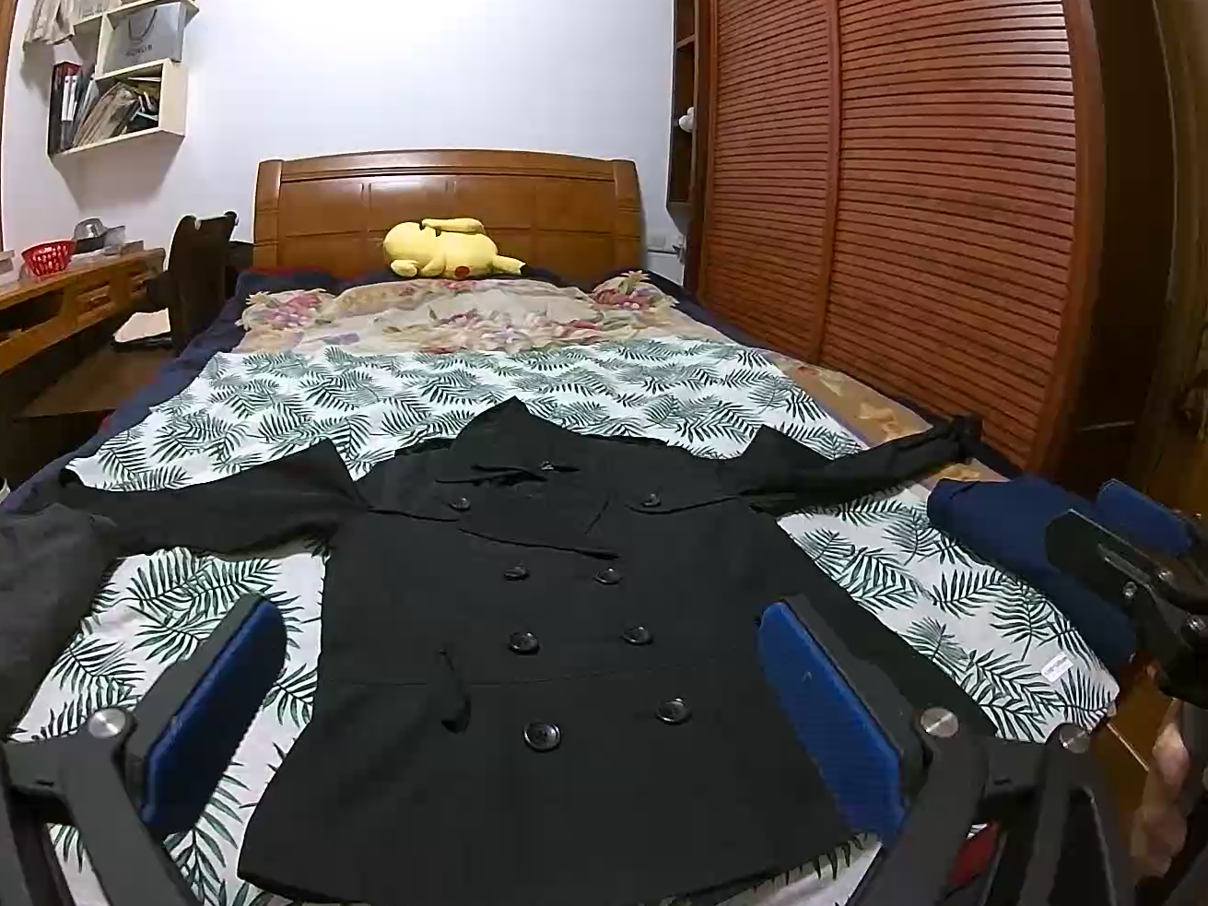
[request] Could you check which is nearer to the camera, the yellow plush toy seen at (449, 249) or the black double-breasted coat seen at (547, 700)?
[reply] the black double-breasted coat
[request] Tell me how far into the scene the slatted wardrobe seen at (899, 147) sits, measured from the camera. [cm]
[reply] about 87.0 centimeters
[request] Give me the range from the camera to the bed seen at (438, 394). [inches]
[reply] about 38.0 inches
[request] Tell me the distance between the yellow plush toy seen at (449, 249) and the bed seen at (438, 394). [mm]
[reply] about 1001 millimeters
